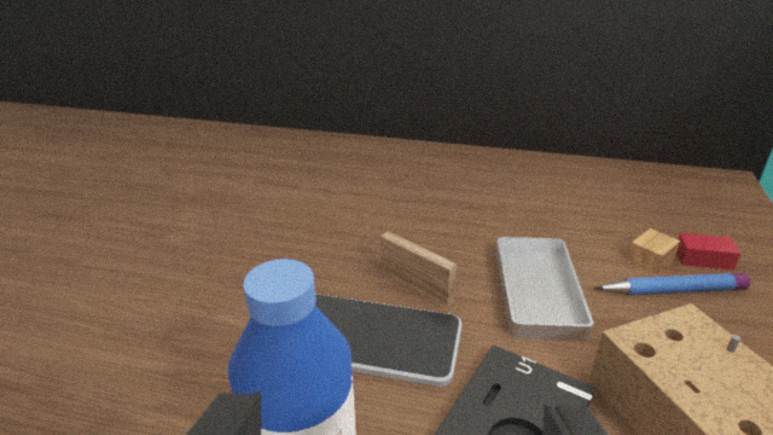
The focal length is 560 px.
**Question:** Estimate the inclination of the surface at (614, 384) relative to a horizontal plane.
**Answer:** 90 deg

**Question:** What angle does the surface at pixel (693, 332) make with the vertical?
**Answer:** 90 deg

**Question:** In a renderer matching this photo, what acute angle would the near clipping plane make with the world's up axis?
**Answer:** 32 deg

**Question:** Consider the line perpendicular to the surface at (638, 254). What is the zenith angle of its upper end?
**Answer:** 90 deg

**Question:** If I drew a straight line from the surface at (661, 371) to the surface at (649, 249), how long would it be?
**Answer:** 0.18 m

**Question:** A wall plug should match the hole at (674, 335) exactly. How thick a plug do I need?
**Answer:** 0.01 m

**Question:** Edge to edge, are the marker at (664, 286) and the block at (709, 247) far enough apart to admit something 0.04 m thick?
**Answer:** nope

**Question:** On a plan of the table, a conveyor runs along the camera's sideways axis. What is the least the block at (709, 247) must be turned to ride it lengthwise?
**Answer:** 11 deg

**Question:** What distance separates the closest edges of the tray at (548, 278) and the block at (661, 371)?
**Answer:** 0.03 m

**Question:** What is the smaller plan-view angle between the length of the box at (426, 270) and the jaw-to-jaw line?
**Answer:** 39 deg

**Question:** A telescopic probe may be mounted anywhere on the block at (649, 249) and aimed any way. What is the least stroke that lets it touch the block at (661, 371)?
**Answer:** 0.10 m

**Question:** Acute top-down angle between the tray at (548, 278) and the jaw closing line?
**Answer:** 89 deg

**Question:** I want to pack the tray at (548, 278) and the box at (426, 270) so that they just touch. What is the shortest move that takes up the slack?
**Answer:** 0.04 m

